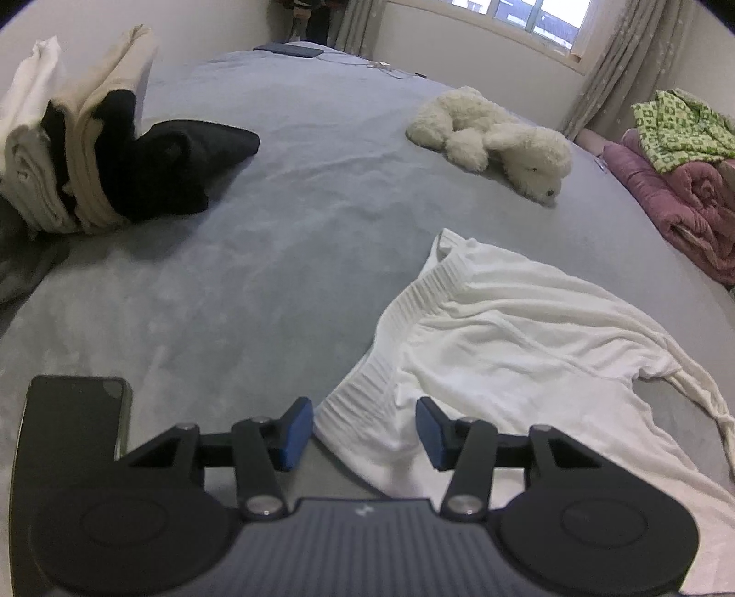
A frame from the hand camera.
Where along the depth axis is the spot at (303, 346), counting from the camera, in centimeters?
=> 19.4 centimeters
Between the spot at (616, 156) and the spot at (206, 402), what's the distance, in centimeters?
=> 146.0 centimeters
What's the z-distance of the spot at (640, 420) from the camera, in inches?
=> 8.3 inches
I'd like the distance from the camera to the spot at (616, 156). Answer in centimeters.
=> 92.7 centimeters
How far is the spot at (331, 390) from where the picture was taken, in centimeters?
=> 18.1 centimeters
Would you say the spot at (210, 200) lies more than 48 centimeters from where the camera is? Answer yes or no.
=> No
